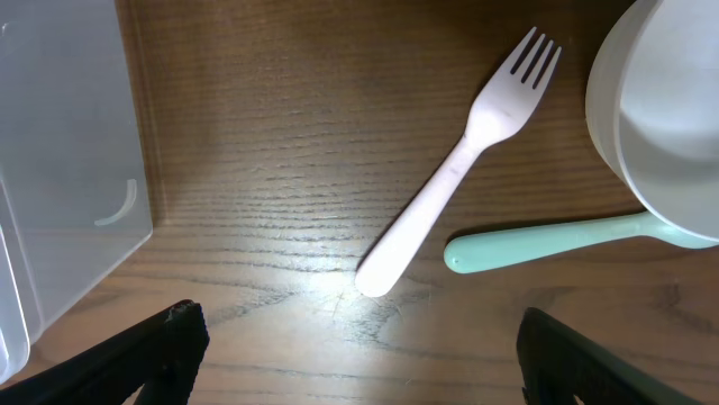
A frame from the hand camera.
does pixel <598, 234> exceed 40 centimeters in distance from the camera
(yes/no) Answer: No
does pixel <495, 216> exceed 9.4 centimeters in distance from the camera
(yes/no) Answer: Yes
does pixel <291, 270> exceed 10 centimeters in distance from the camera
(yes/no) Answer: Yes
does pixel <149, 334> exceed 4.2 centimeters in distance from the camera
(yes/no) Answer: Yes
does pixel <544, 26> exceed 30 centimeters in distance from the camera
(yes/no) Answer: No
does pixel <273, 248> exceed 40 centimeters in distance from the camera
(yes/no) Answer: No
